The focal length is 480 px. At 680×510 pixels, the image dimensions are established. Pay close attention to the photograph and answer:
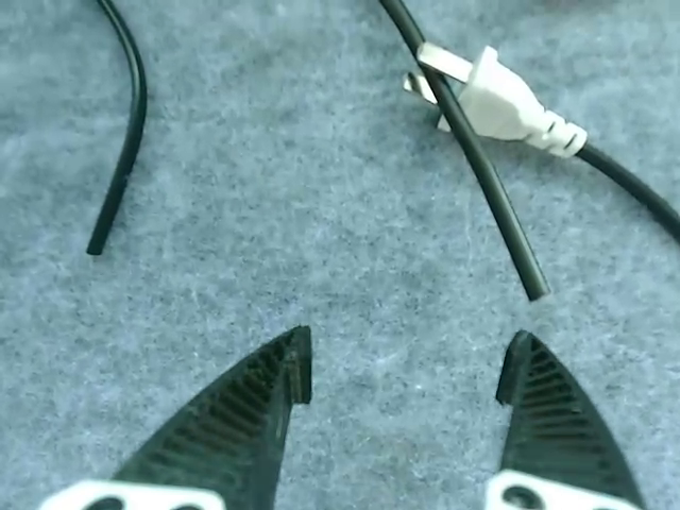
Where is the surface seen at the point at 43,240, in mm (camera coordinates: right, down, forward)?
(-96, -5, 151)

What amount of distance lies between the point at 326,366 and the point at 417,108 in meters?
0.083

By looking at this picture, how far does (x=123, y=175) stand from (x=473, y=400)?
5.00 inches

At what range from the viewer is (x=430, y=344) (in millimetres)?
146

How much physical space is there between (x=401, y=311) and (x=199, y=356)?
0.211 feet

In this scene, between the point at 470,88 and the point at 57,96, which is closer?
the point at 470,88

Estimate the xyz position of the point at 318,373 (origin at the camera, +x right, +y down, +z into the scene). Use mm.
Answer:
(-9, 37, 148)

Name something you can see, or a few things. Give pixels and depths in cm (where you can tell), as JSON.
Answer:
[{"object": "white plug", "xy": [498, 101], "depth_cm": 12.6}, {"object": "black cable", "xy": [482, 169]}]

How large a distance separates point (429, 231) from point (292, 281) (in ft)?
0.146

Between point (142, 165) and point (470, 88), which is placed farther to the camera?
point (142, 165)

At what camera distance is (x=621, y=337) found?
0.471 ft

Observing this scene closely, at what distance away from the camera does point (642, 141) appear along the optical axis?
5.55 inches

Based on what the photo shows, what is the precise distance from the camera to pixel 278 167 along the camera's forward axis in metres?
0.146

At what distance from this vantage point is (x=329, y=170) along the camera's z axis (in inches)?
5.73

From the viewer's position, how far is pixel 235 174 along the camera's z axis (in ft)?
0.482

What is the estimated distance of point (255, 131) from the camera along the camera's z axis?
14.6 centimetres

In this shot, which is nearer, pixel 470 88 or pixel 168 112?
pixel 470 88

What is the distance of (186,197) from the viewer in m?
0.148
